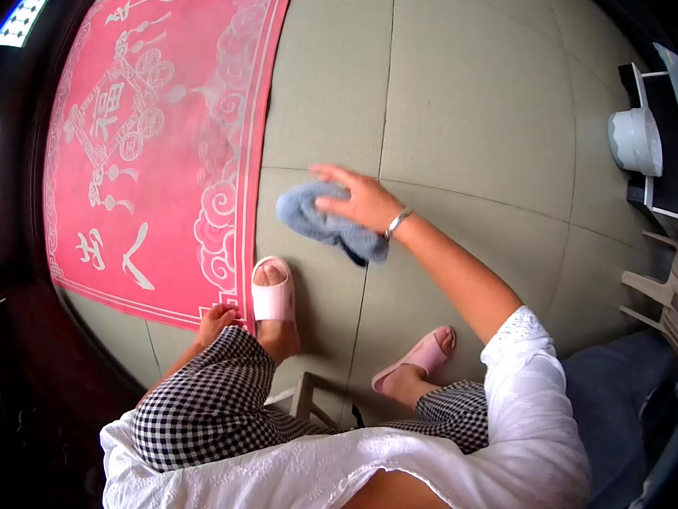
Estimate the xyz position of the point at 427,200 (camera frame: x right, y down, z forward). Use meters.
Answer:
(0.189, -0.115, 0.528)

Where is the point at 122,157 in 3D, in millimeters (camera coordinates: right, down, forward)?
(-574, -255, 479)

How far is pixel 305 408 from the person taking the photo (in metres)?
0.542

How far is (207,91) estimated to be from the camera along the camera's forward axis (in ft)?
1.485

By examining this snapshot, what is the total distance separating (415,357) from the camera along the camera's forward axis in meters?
0.575

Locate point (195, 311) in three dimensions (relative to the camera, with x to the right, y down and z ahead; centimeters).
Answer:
(-36.3, 14.6, 57.9)

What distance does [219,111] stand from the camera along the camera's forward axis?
1.533ft

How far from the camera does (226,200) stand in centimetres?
51.8

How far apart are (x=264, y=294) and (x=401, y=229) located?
322mm

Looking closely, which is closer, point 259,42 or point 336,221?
point 336,221

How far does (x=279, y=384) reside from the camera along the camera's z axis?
0.790m

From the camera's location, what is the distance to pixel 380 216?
1.112 ft

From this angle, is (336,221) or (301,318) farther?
(301,318)

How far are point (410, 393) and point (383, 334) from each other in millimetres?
162

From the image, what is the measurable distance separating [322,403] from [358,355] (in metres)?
0.182

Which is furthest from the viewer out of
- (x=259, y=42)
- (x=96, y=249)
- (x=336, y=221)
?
(x=96, y=249)

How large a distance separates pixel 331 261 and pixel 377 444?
39.7 centimetres

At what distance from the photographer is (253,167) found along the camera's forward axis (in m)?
0.504

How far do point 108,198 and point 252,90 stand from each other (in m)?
0.497

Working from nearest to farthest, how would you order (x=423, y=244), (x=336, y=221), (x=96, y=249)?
(x=423, y=244) < (x=336, y=221) < (x=96, y=249)

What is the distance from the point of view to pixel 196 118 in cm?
47.0

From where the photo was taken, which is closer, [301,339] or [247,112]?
[247,112]

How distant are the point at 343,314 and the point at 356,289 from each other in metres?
0.068
